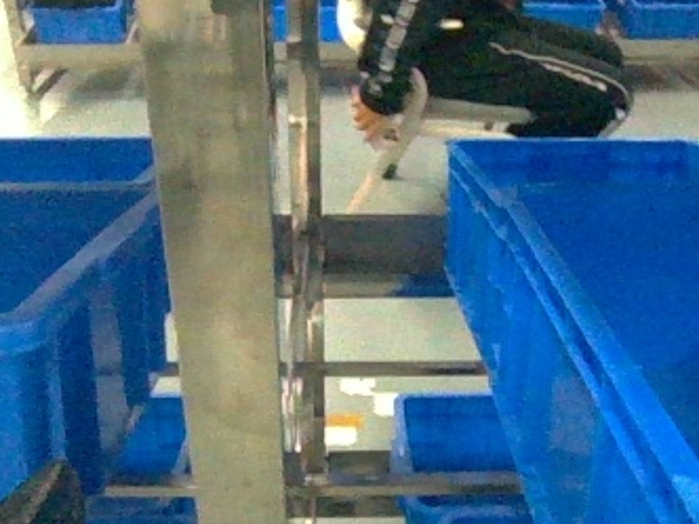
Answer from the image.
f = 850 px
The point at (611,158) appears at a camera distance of 109.5 cm.
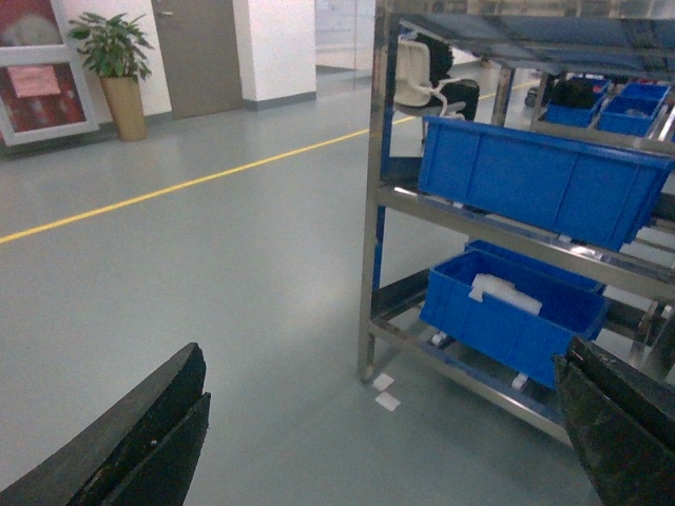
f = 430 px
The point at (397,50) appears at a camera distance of 91.1 cm.
